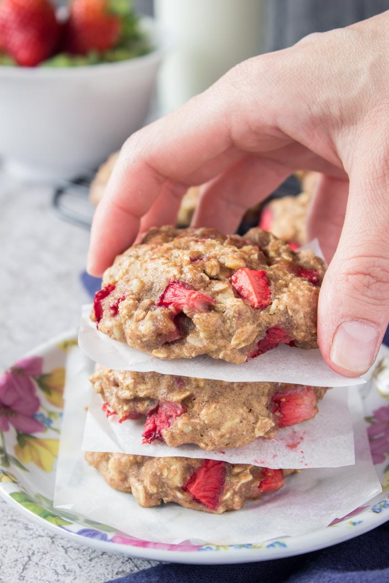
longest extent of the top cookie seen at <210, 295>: 7 centimeters
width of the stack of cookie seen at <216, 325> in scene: 8 centimeters
